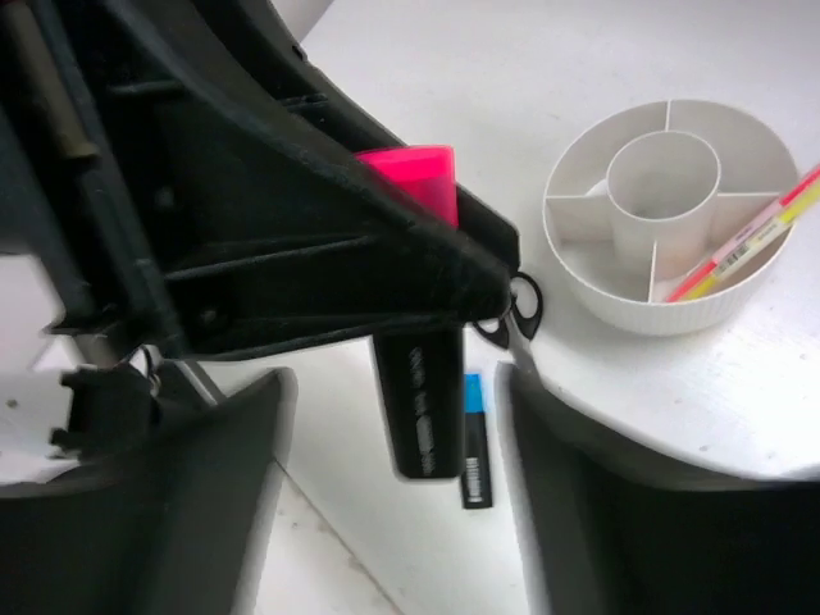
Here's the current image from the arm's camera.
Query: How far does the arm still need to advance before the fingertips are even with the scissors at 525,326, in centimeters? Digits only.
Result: 17.7
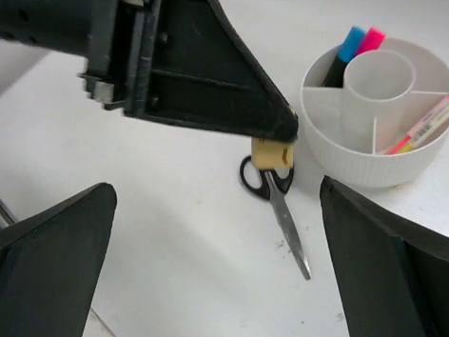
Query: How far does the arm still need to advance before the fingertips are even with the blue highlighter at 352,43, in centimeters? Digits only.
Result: 24.7
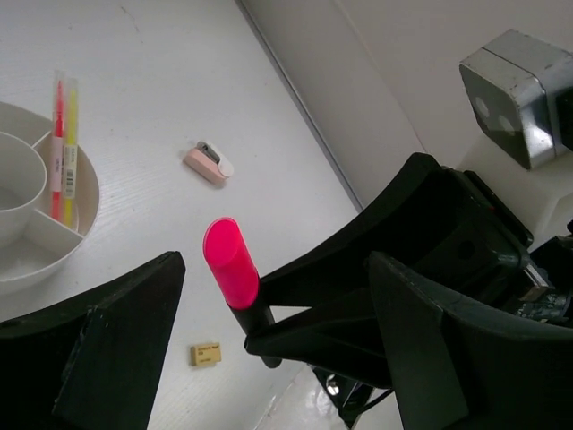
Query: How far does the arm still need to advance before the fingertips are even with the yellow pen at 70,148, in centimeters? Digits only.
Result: 15.4
